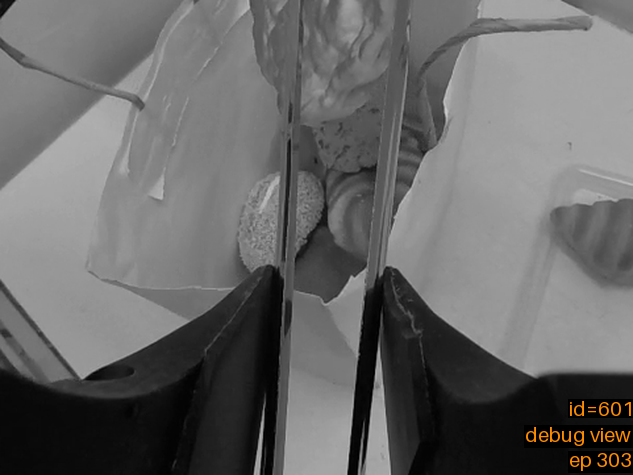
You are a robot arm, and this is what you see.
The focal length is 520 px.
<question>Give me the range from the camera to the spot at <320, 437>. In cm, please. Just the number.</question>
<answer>49.0</answer>
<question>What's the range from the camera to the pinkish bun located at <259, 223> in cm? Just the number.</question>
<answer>42.7</answer>
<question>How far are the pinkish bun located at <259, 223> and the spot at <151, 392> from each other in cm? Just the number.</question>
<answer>36.7</answer>
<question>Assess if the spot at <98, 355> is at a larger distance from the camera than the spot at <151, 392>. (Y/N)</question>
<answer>Y</answer>
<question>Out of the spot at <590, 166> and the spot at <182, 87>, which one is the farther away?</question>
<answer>spot at <590, 166></answer>
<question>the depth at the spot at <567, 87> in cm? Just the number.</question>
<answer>56.9</answer>
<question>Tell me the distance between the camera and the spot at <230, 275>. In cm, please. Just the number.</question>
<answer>43.7</answer>
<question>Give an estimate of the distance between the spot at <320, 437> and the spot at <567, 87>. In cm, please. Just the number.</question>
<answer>46.7</answer>
